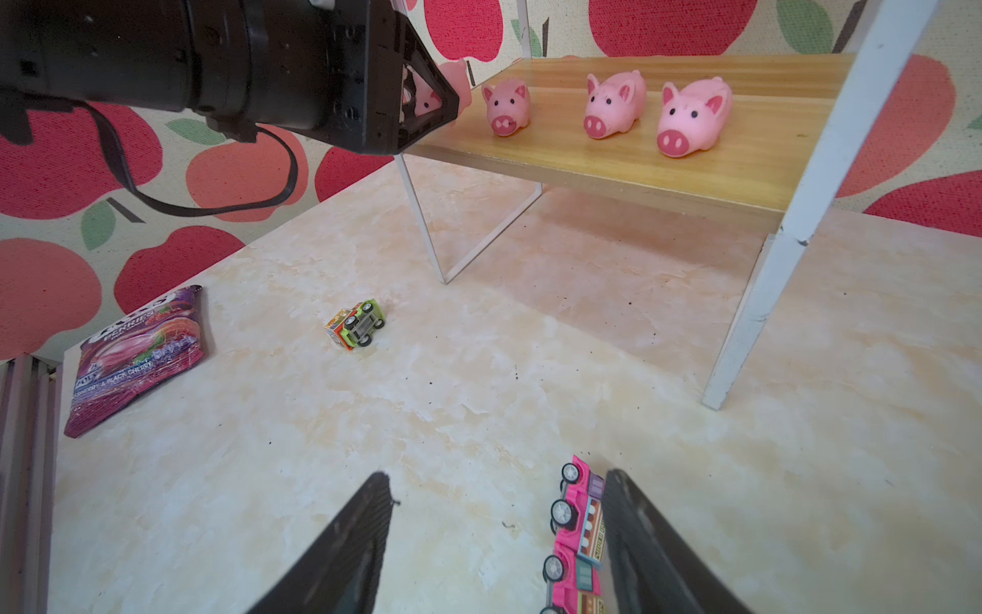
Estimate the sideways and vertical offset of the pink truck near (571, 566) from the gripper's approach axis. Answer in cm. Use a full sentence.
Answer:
To line the gripper up with the pink truck near (571, 566) in its own frame, it should move 4.2 cm to the right and 11.9 cm down.
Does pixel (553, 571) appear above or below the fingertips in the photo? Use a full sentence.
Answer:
In the photo, pixel (553, 571) is below the fingertips.
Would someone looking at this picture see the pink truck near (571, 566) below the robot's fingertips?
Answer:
Yes.
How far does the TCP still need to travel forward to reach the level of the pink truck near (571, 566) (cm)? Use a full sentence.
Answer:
The gripper's remaining advance to be level with the pink truck near (571, 566) is 4.4 cm.
